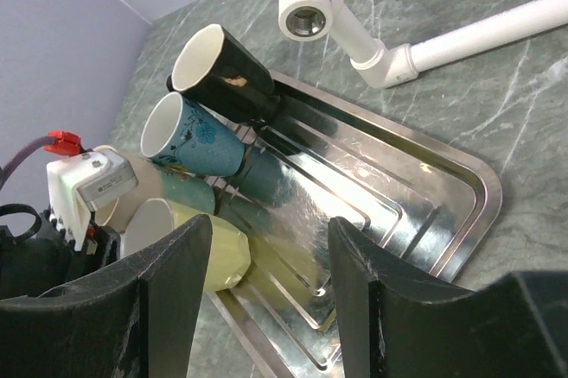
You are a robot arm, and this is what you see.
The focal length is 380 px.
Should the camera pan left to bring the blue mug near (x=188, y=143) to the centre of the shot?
yes
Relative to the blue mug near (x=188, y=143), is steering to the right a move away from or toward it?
away from
